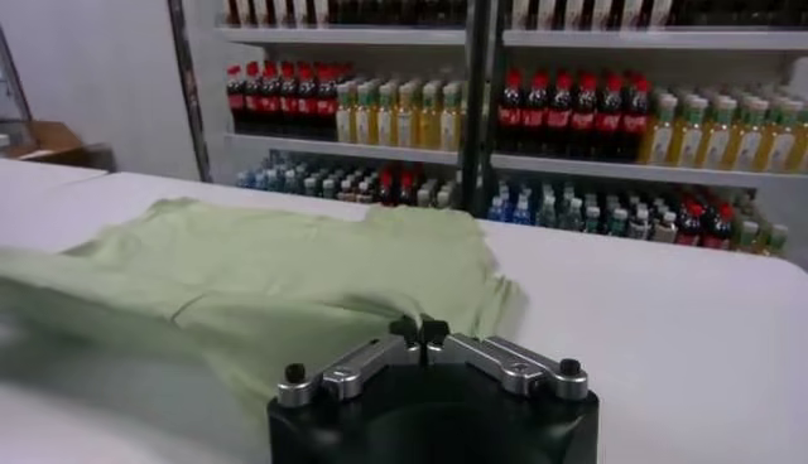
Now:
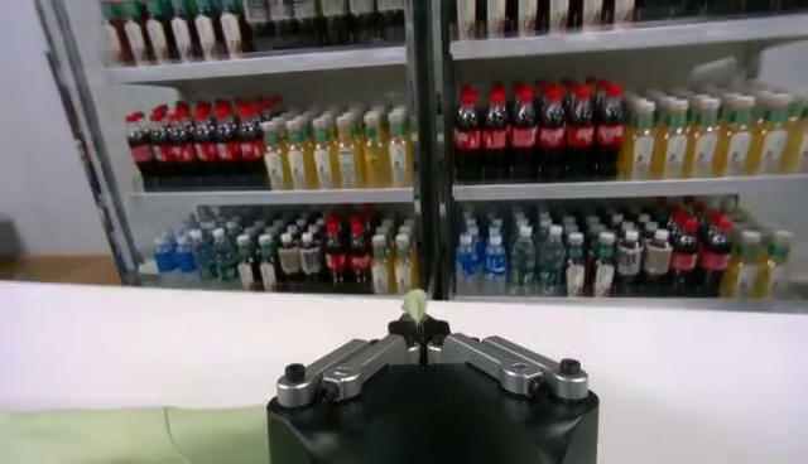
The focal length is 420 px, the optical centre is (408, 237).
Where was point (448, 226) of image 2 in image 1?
[484, 189]
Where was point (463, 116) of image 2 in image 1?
[508, 95]
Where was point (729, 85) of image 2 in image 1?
[758, 89]
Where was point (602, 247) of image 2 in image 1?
[615, 221]
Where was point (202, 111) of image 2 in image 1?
[289, 70]
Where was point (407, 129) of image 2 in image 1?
[458, 101]
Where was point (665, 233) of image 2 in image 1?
[673, 216]
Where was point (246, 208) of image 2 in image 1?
[313, 157]
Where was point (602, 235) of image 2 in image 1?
[616, 211]
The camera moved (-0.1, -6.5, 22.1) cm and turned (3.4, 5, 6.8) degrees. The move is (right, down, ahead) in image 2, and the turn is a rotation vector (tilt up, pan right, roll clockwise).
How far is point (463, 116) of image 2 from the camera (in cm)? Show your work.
Match in image 1: (508, 95)
Lens distortion: small
With the camera's turn undone = (508, 95) rotated by (-3.4, -5, -6.8) degrees = (453, 116)
Disparity in x = 453 − 463 = -10 px
Pixels from centre = 453 − 408 = 45 px
Depth = (focal length × move right − pixels from centre × move ahead) / disparity = (420 × (-0.1) − 45 × 22.1) / (-10) = (-42 − 994.5) / (-10) = -1036.5 / (-10) = 103.7 cm
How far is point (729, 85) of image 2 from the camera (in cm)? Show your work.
Match in image 1: (758, 89)
Lens distortion: small
With the camera's turn undone = (758, 89) rotated by (-3.4, -5, -6.8) degrees = (677, 90)
Disparity in x = 677 − 729 = -52 px
Pixels from centre = 677 − 408 = 269 px
Depth = (focal length × move right − pixels from centre × move ahead) / disparity = (420 × (-0.1) − 269 × 22.1) / (-52) = (-42 − 5944.9) / (-52) = -5986.9 / (-52) = 115.1 cm
